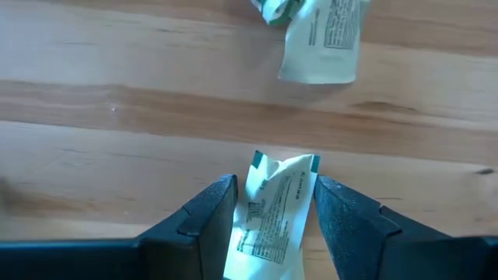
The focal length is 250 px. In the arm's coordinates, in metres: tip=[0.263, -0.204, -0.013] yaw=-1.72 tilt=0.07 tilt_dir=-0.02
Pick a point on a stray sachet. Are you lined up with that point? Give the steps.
Stray sachet: at (265, 253)
Where the gripper would land: (277, 184)
Offset right in the picture ≈ -0.004 m
Offset up in the picture ≈ -0.031 m
Picture right, in the arm's axes = (cos(yaw), sin(yaw)) = (cos(-1.72), sin(-1.72)) = (-0.149, -0.989)
Picture up, in the arm's axes = (-sin(yaw), cos(yaw)) = (0.989, -0.149)
Move = offset right * picture right + offset up * picture up = -0.004 * (-0.149, -0.989) + (-0.031) * (0.989, -0.149) = (-0.030, 0.009) m
Target = tip + move = (0.263, -0.204) + (-0.030, 0.009) = (0.233, -0.195) m
Distance to move = sqrt((-0.030)^2 + 0.009^2) = 0.031 m
Lined up (within 0.02 m)? 0.031 >= 0.02, so no
